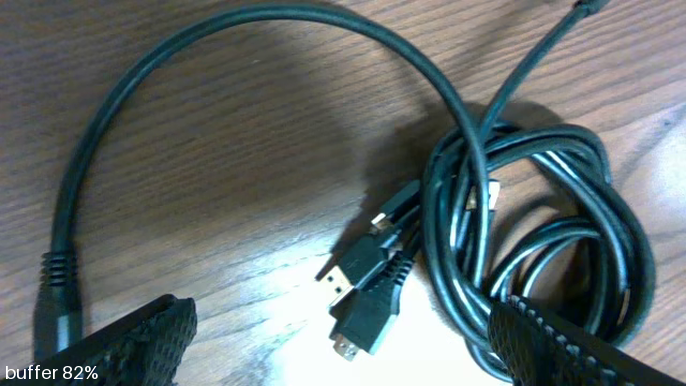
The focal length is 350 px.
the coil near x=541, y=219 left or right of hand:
right
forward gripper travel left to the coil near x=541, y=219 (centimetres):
8.1
